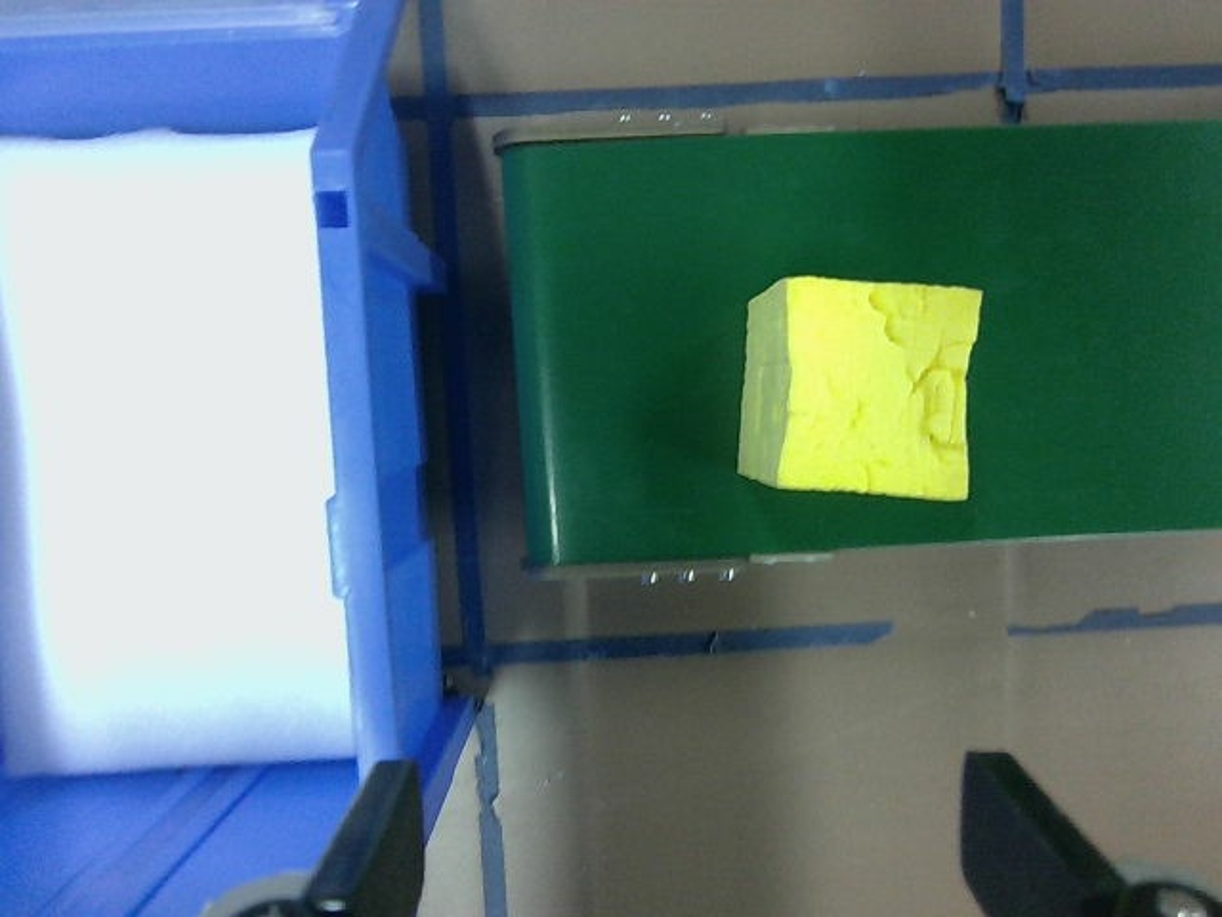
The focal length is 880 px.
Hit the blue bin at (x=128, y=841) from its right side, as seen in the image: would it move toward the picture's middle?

no

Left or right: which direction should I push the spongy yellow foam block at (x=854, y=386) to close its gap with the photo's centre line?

left

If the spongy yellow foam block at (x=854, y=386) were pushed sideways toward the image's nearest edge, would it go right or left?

right

